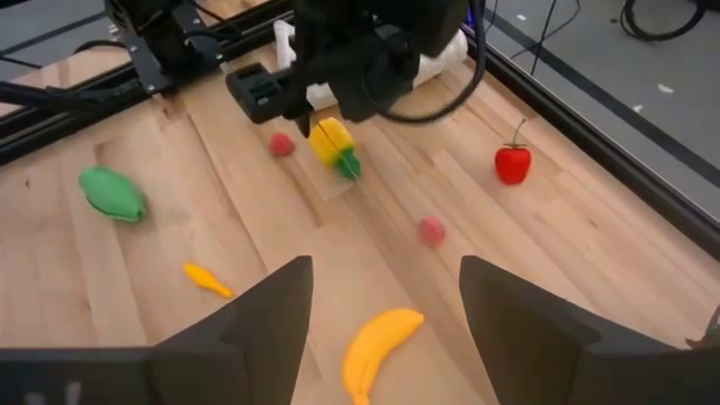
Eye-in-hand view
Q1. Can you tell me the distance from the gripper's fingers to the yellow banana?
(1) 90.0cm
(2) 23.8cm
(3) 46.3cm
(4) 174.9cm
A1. (2) 23.8cm

